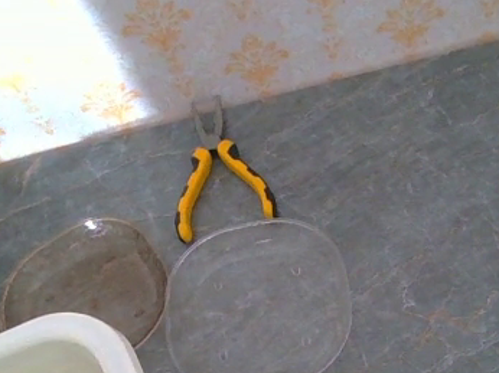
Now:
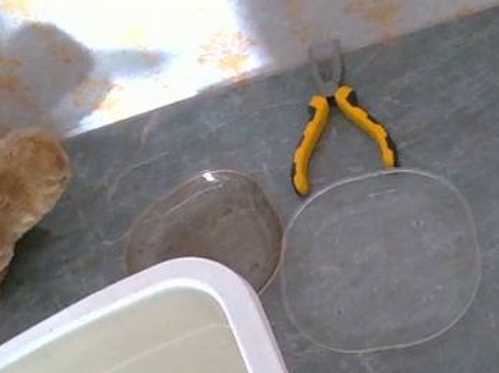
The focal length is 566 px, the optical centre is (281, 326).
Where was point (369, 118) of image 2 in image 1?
[249, 171]
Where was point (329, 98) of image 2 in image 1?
[211, 150]
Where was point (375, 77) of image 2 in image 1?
[255, 132]
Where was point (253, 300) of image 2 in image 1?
[127, 350]
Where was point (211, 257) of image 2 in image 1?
[91, 306]
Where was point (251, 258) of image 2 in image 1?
[136, 305]
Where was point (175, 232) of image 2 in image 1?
[57, 280]
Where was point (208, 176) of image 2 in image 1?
[90, 224]
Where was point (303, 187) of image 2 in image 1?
[187, 235]
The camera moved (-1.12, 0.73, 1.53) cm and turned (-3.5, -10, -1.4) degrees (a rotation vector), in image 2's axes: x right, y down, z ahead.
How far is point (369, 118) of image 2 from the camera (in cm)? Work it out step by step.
In image 1: (249, 171)
Lens distortion: small
With the camera's turn undone = (249, 171) rotated by (3.5, 10, 1.4) degrees = (353, 132)
Shift in x = 353 - 369 = -16 px
Pixels from centre = 353 - 281 = 72 px
Depth = (focal length · move right - pixels from centre · move ahead) / shift = (566 · (-1.12) - 72 · 1.53) / (-16) = (-633.92 - 110.16) / (-16) = -744.08 / (-16) = 46.5 cm
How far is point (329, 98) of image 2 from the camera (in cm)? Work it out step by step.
In image 1: (211, 150)
Lens distortion: small
With the camera's turn undone = (211, 150) rotated by (3.5, 10, 1.4) degrees = (315, 112)
Shift in x = 315 - 329 = -14 px
Pixels from centre = 315 - 281 = 34 px
Depth = (focal length · move right - pixels from centre · move ahead) / shift = (566 · (-1.12) - 34 · 1.53) / (-14) = (-633.92 - 52.02) / (-14) = -685.94 / (-14) = 49.0 cm
